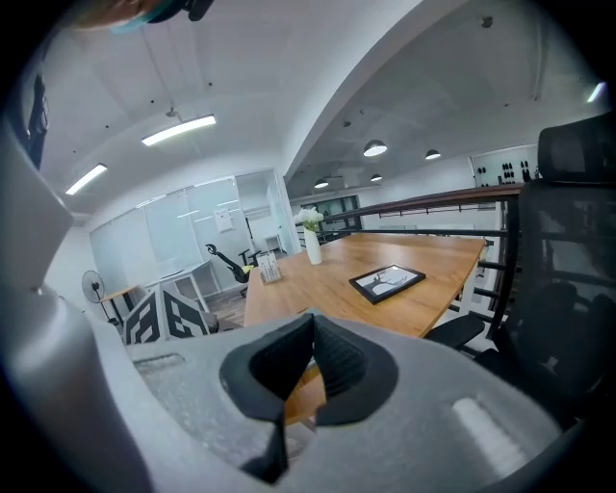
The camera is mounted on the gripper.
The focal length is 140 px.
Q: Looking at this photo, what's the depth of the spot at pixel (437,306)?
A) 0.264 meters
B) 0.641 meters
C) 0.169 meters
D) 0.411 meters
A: A)
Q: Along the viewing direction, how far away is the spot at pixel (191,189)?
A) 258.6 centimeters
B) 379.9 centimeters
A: A)
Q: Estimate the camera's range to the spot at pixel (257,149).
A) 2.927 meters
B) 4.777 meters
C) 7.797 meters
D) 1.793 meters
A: A)
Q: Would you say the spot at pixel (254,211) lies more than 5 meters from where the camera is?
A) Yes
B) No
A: B)
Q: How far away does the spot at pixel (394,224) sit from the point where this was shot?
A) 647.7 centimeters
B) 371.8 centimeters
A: A)
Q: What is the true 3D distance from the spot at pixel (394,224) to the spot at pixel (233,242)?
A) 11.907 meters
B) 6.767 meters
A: B)
